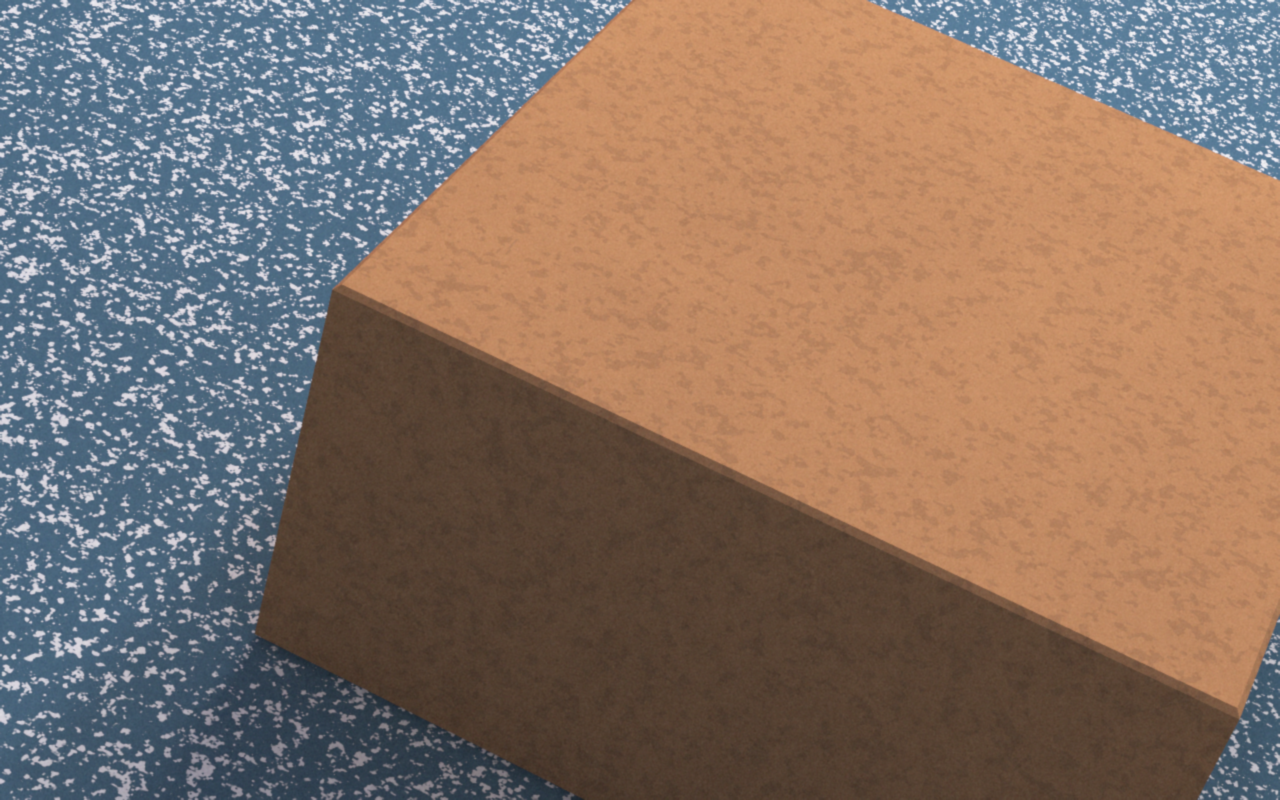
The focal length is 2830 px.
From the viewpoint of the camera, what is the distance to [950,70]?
43.8 centimetres

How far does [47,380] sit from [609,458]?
112 millimetres

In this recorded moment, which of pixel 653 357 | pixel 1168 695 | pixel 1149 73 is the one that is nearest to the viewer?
pixel 1168 695

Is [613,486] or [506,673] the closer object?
[613,486]

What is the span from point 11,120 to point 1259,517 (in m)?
0.224

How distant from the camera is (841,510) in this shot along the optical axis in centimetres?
34.5

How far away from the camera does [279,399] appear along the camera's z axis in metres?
0.434

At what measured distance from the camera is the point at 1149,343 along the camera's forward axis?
1.284 feet

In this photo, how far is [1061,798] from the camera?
1.149 feet

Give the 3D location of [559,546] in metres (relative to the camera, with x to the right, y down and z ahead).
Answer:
(-0.010, 0.019, 0.362)

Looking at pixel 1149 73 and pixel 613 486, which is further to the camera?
pixel 1149 73

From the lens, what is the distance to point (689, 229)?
15.17 inches

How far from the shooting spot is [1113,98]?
22.67 inches

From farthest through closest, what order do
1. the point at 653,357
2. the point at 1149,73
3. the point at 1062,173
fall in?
the point at 1149,73 > the point at 1062,173 > the point at 653,357

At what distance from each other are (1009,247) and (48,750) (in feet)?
0.492

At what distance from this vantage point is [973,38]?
1.906ft

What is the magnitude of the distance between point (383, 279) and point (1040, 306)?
0.094 m

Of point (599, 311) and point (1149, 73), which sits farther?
point (1149, 73)

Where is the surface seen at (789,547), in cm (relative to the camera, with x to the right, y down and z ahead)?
(1.8, 1.8, 34.8)

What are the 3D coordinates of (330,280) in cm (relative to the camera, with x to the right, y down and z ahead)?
(-5.1, -2.0, 46.2)

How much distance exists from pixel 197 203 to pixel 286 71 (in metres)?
0.047

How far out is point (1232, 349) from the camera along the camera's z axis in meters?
0.396

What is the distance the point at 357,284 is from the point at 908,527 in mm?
76
